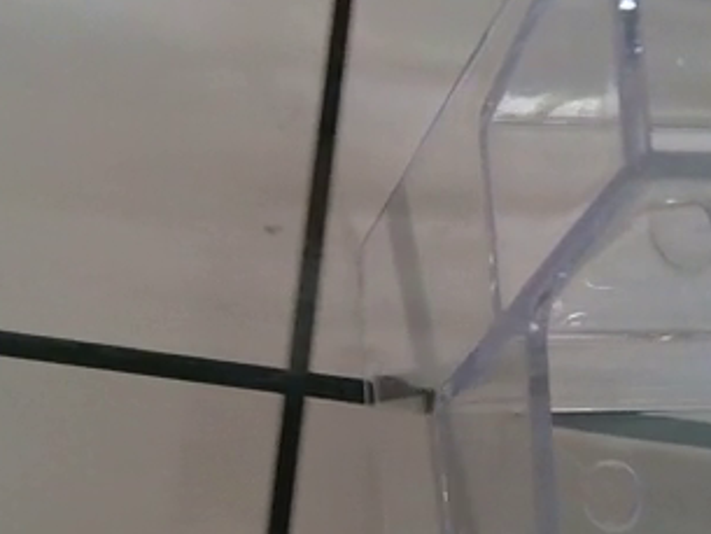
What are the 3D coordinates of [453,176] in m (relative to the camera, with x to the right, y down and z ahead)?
(0.017, -0.016, 0.161)

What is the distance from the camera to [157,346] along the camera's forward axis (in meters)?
0.14

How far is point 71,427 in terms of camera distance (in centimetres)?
13.9

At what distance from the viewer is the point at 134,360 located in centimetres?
14.4

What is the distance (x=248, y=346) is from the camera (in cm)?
14.7

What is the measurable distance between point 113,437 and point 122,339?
0.01 m

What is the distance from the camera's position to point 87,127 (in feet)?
0.50

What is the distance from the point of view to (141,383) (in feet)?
0.47

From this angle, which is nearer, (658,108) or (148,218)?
(148,218)

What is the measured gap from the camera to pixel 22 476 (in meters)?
0.14

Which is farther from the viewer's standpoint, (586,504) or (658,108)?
(658,108)

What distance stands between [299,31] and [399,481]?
7.9 cm

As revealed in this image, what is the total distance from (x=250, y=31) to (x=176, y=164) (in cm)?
2.8

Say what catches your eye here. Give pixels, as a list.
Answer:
- clear box (609, 343)

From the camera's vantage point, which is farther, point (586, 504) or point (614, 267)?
point (614, 267)

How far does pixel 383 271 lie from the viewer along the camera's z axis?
15.4 cm

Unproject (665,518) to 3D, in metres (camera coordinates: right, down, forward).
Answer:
(0.048, 0.039, 0.142)
